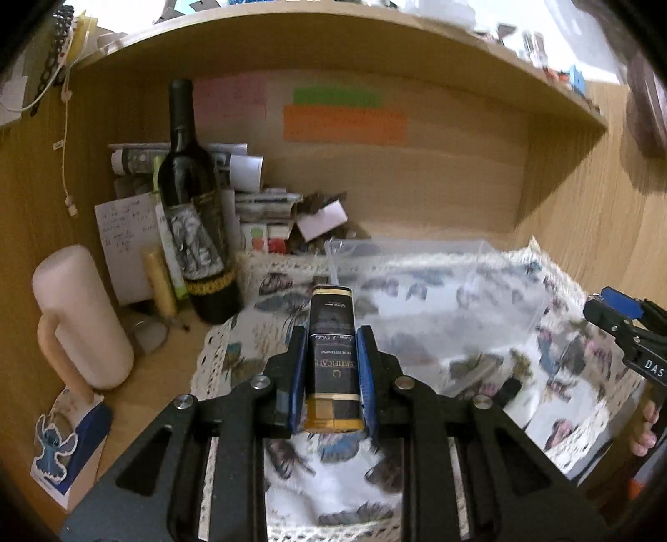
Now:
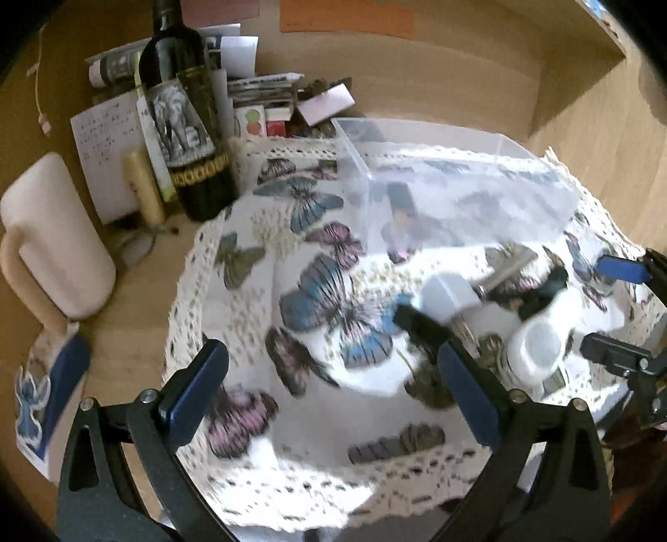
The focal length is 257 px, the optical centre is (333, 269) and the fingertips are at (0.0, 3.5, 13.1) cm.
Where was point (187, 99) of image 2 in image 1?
[201, 224]
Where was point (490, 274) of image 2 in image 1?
[451, 387]
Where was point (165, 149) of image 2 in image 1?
[181, 262]
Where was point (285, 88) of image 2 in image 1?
[285, 210]
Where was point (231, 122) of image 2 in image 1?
[238, 237]
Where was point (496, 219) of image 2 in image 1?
[468, 328]
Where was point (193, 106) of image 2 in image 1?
[206, 230]
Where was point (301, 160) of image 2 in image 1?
[297, 275]
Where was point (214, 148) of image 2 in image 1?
[223, 267]
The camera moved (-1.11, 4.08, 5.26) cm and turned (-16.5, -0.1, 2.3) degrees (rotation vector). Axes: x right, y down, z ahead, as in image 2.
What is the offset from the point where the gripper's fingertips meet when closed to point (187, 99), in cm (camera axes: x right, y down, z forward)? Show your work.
In image 1: (201, 224)
Lens distortion: too large to triangulate
Estimated depth ~ 15.8 cm
Right of the camera ~ -12.6 cm
Down from the camera ~ -14.6 cm
From the fingertips = (right, down, depth) - fingertips = (-12.6, -14.6, 15.8) - (0.0, 3.5, 13.1) = (-12.6, -18.1, 2.7) cm
Between the fingers? no
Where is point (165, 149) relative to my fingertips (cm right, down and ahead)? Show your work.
In image 1: (181, 262)
Lens distortion: too large to triangulate
Estimated depth ~ 18.2 cm
Right of the camera ~ -15.7 cm
Down from the camera ~ -11.3 cm
From the fingertips = (right, down, depth) - fingertips = (-15.7, -11.3, 18.2) - (0.0, 3.5, 13.1) = (-15.7, -14.8, 5.1) cm
Between the fingers? no
